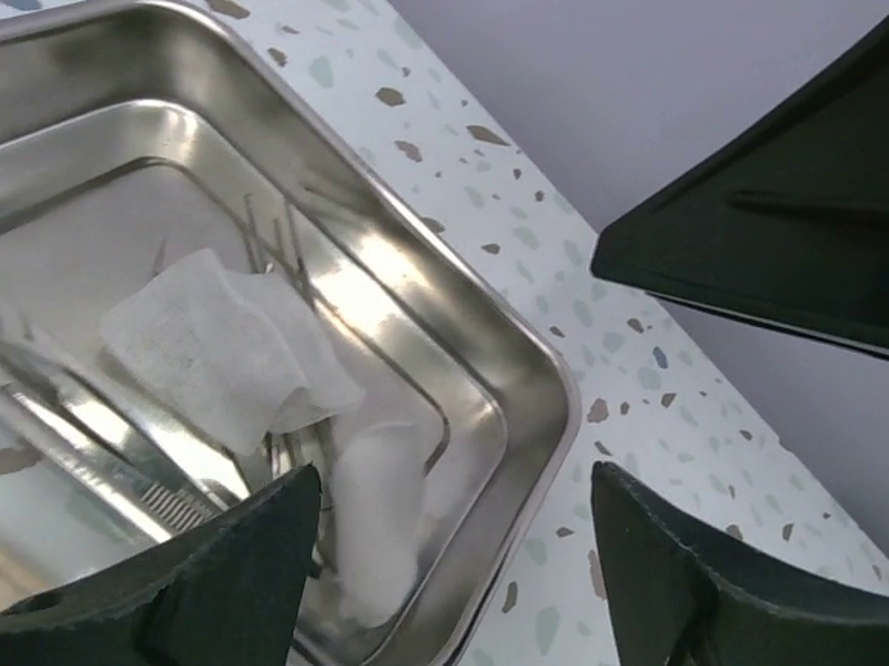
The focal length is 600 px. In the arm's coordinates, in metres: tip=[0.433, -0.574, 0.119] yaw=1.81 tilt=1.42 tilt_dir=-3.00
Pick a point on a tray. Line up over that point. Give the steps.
Tray: pixel (138, 118)
Where the gripper would land: (338, 549)
Gap right in the picture ≈ -0.107 m
Gap up in the picture ≈ 0.163 m
Picture right, in the arm's axes = (cos(yaw), sin(yaw)) = (cos(1.81), sin(1.81)) = (-0.237, 0.972)
Picture up, in the arm's axes = (-sin(yaw), cos(yaw)) = (-0.972, -0.237)
Move = gap right × picture right + gap up × picture up = -0.107 × (-0.237, 0.972) + 0.163 × (-0.972, -0.237) = (-0.133, -0.143) m
Target = tip + move = (0.433, -0.574) + (-0.133, -0.143) = (0.300, -0.717) m
Length of the move = √((-0.133)² + (-0.143)²) = 0.195 m
Lined up to begin with (within 0.02 m)? 0.195 ≥ 0.02, so no
